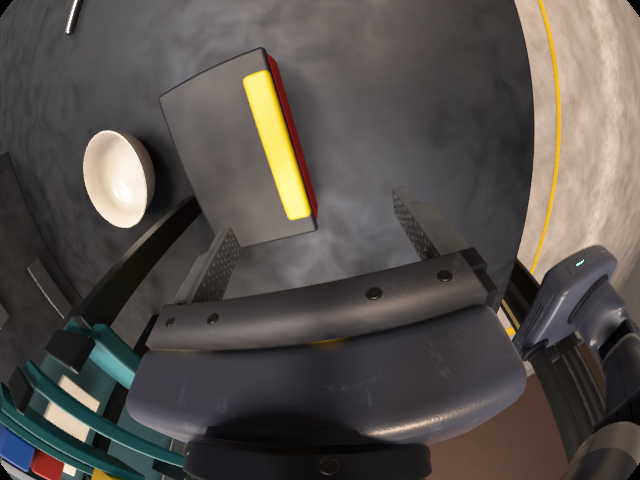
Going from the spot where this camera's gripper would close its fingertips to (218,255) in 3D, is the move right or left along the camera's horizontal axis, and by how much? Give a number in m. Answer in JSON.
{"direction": "left", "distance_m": 0.055}

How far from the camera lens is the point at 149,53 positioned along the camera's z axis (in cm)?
16.6

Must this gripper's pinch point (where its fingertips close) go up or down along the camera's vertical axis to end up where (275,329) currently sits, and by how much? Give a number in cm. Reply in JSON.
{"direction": "down", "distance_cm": 3.7}

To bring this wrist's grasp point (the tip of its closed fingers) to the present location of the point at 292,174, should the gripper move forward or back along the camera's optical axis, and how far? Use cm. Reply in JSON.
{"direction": "forward", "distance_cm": 2.7}

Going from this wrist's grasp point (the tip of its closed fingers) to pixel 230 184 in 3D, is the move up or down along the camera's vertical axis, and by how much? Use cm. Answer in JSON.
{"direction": "up", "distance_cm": 3.8}

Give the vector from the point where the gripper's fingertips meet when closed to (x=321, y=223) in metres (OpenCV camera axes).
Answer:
(0.008, -0.007, 0.135)

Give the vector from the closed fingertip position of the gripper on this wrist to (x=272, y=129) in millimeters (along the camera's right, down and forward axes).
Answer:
(-30, -71, 8)

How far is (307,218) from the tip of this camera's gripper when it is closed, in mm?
67

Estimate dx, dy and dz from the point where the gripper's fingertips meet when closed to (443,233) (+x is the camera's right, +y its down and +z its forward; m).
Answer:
(0.059, 0.011, -0.064)

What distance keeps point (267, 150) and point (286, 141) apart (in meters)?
0.017

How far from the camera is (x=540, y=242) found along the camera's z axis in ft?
4.153

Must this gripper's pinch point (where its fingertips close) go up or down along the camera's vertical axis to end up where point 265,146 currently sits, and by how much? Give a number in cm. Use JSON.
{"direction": "up", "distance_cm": 6.0}

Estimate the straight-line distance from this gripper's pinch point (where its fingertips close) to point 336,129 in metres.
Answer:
0.129

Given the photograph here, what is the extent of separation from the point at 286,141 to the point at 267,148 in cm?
1.6

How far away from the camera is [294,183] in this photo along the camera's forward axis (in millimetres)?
187

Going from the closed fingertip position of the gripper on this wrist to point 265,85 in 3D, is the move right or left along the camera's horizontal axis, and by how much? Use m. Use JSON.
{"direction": "left", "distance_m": 0.034}

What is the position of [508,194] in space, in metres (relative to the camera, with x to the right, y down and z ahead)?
(0.268, -0.065, 0.255)

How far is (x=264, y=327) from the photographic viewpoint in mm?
60

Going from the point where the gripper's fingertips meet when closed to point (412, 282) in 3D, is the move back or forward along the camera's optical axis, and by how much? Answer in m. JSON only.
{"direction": "back", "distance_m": 0.095}

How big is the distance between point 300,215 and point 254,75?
0.403ft
